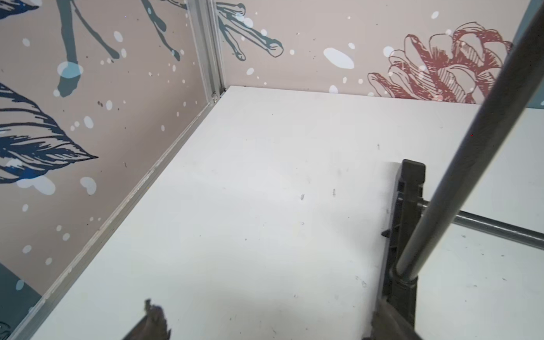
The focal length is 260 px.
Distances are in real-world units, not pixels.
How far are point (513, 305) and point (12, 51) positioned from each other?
1.646ft

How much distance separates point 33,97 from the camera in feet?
0.87

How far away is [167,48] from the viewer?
45.1cm

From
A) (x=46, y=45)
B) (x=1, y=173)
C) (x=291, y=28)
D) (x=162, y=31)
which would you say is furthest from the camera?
(x=291, y=28)

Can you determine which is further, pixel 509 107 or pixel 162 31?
pixel 162 31

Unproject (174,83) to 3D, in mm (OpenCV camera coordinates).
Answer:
(-183, -152, 482)

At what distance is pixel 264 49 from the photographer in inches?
21.48

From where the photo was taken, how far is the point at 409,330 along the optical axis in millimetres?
80

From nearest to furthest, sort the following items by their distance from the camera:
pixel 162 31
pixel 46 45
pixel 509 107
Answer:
pixel 509 107
pixel 46 45
pixel 162 31

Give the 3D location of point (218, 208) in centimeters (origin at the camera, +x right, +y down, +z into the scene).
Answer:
(-6.6, 4.3, 31.8)

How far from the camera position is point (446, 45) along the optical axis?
1.541ft

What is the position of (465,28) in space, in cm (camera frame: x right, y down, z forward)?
(32.9, -22.6, 45.0)

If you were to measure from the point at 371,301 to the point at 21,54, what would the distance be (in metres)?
0.40

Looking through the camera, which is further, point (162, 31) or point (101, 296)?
point (162, 31)

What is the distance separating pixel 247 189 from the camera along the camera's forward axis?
339 millimetres

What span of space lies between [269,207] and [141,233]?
0.15 metres

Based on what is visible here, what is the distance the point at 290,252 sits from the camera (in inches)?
10.70

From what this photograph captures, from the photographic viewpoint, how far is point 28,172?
0.884 ft

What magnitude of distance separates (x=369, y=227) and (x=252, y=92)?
35.6cm

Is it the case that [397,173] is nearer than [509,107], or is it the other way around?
[509,107]

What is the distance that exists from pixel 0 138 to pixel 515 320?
481 millimetres

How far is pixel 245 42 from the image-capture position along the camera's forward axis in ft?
1.79

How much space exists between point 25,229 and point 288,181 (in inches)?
11.69
